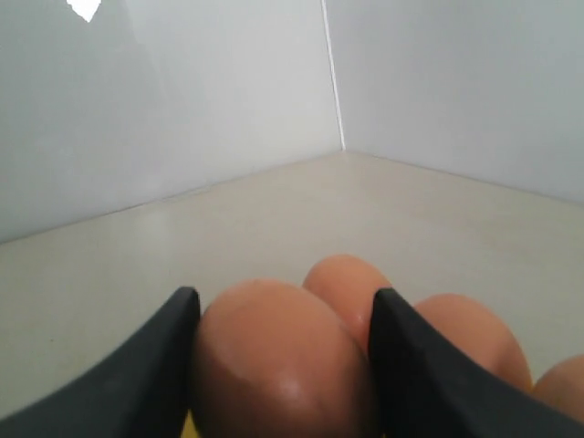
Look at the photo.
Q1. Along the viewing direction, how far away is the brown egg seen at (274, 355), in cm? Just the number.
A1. 9.2

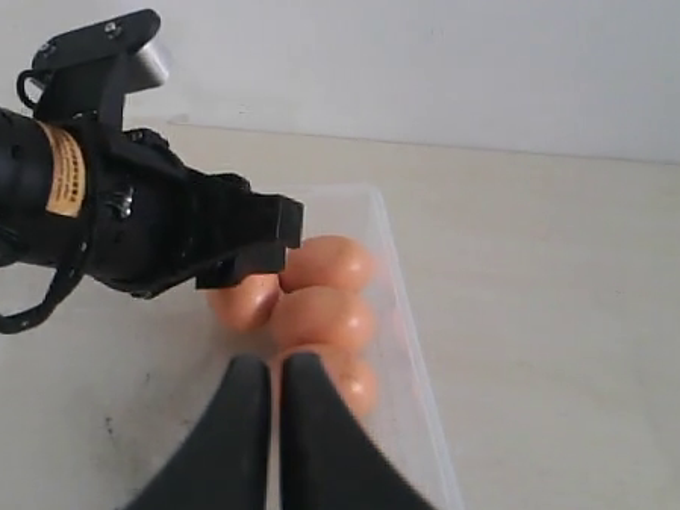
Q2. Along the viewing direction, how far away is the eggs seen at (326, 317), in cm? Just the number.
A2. 42.1

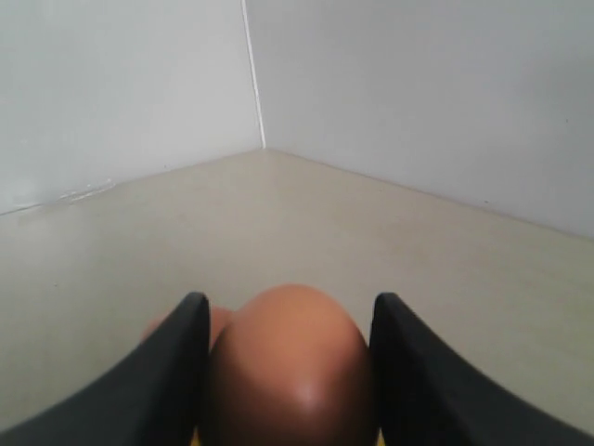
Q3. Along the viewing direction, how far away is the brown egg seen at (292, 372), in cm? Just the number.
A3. 9.3

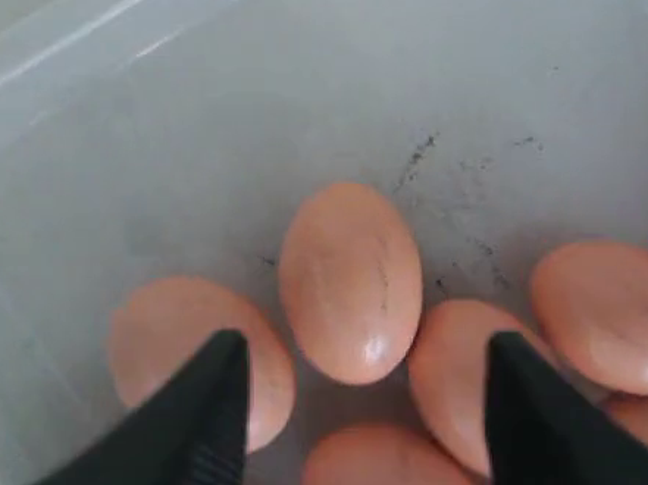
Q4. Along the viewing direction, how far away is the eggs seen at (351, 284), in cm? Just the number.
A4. 19.7

